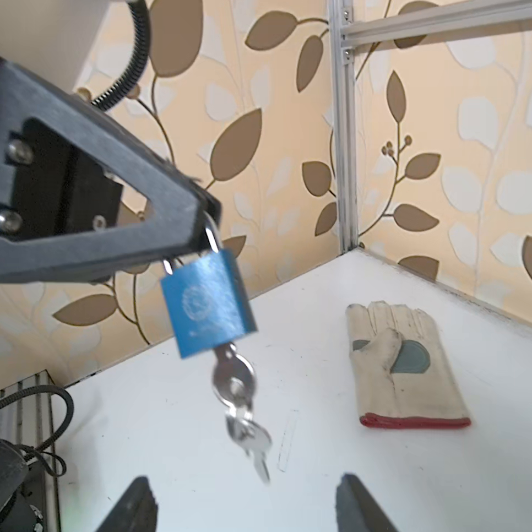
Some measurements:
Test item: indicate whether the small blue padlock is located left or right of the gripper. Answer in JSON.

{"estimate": "left"}

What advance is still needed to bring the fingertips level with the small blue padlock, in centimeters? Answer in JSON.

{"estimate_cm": 3.1}

